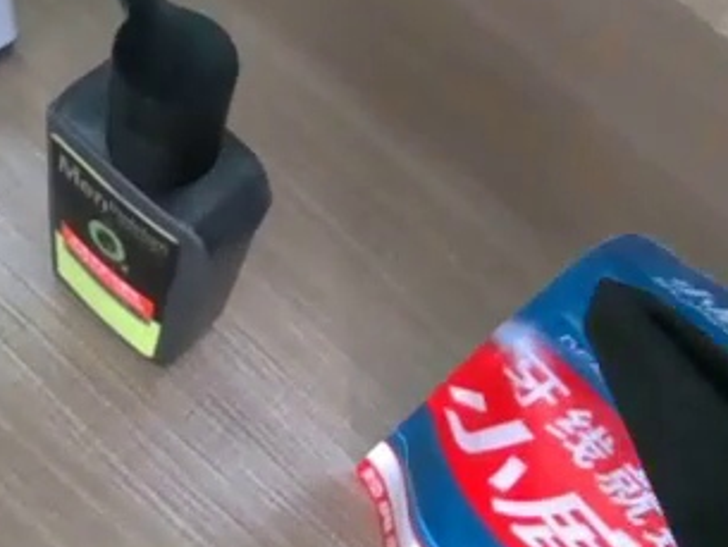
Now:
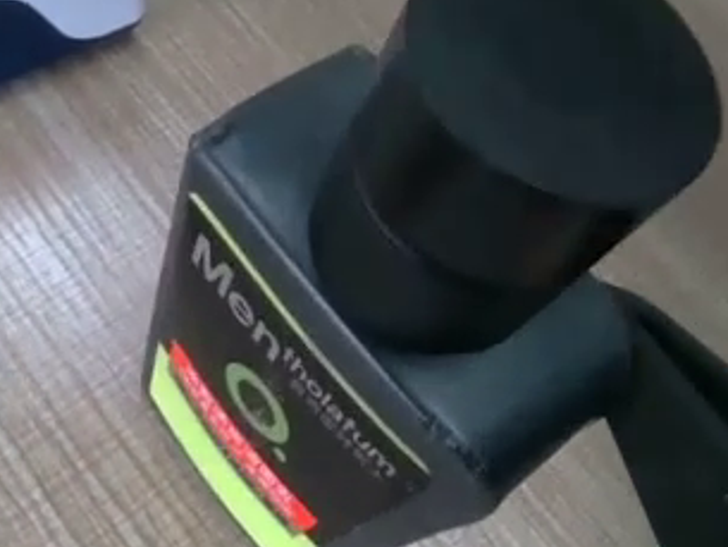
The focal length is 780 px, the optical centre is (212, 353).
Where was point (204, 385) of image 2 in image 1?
[82, 244]
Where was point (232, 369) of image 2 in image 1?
[91, 224]
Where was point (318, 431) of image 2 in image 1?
[134, 242]
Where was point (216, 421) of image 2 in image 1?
[93, 265]
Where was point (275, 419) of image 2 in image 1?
[116, 246]
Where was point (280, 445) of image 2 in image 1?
[123, 262]
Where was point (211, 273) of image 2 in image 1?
[69, 173]
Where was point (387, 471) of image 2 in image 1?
[165, 251]
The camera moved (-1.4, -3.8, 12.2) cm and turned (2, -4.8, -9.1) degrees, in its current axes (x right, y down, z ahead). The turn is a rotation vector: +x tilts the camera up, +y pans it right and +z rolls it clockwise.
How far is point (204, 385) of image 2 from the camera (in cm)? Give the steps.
In image 1: (82, 244)
Lens distortion: small
With the camera's turn undone = (82, 244) rotated by (-2, 4.8, 9.1) degrees = (165, 259)
Disparity in y = 259 - 385 = -126 px
Pixels from centre = 259 - 353 = -94 px
Depth = (focal length * move down - pixels from centre * move ahead) / disparity = (780 * (-3.8) - (-94) * 12.2) / (-126) = (-2964 - (-1146.8)) / (-126) = -1817.2 / (-126) = 14.4 cm
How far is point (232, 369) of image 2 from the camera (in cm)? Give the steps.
In image 1: (91, 224)
Lens distortion: small
With the camera's turn undone = (91, 224) rotated by (-2, 4.8, 9.1) degrees = (177, 241)
Disparity in y = 241 - 369 = -128 px
Pixels from centre = 241 - 353 = -112 px
Depth = (focal length * move down - pixels from centre * move ahead) / disparity = (780 * (-3.8) - (-112) * 12.2) / (-128) = (-2964 - (-1366.4)) / (-128) = -1597.6 / (-128) = 12.5 cm
